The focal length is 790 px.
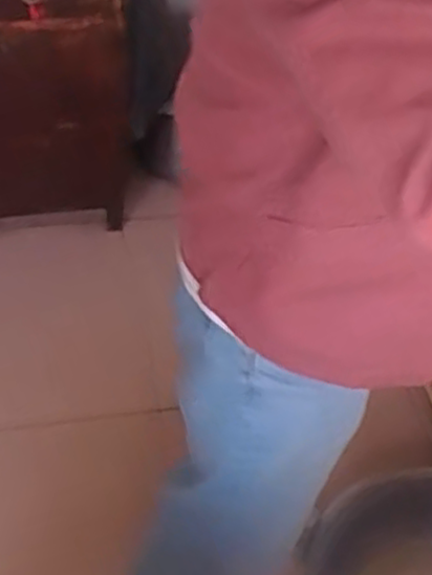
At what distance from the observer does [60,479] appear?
1.74m

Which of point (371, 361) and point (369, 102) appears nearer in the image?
point (369, 102)

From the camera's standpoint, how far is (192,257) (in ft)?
2.73

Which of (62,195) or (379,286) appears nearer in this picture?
(379,286)

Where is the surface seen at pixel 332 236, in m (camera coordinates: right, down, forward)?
(0.100, -0.044, 0.672)

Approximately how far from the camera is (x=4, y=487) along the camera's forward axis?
1.72 m

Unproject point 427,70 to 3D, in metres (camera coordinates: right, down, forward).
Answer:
(0.110, -0.113, 0.405)

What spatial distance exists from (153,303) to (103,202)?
0.32m

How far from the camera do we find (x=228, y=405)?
90.3 cm

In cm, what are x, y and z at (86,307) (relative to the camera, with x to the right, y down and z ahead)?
(-32.1, 4.8, 198.3)

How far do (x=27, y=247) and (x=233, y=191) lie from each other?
1.43m

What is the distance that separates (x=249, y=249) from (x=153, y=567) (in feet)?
2.83

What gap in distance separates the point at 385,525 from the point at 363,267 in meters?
1.07

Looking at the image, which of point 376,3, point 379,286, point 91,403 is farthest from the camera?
point 91,403

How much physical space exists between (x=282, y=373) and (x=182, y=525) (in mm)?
371

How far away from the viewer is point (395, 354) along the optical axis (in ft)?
2.54

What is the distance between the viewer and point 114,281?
6.635 feet

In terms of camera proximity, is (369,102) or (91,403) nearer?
(369,102)

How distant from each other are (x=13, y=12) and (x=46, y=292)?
0.71m

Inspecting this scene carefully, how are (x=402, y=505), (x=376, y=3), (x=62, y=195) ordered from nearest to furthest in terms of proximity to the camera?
(x=376, y=3)
(x=402, y=505)
(x=62, y=195)

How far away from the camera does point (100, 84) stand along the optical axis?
1744 millimetres

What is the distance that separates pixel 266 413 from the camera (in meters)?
0.89

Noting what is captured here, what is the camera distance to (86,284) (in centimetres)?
201.6
